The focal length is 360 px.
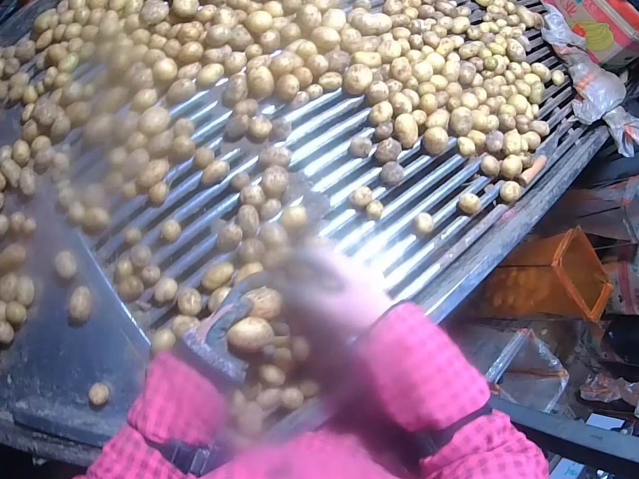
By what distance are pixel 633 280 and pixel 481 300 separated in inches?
30.88

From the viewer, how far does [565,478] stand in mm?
940

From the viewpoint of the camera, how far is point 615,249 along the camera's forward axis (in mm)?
1318

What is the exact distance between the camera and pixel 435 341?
0.357 meters

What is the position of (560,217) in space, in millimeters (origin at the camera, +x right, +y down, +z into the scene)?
(1069, -121, 1364)

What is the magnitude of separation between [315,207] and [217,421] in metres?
0.334

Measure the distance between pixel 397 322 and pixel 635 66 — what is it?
1.208 metres

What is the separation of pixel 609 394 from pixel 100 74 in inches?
88.22

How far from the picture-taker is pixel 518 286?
1.284 m

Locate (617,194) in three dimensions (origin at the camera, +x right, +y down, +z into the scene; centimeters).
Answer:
(123.5, -22.1, 113.6)

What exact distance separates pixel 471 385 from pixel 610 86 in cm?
85.0

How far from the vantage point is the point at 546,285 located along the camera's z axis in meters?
1.235

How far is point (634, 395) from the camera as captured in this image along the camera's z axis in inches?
41.76

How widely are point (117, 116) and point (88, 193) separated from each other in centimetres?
12.9

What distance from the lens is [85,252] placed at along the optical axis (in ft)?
1.582

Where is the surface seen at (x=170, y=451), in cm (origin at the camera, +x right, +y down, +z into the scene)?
(-16.8, 22.6, 32.2)

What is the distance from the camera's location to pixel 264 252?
1.682 feet

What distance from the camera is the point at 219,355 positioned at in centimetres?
38.2
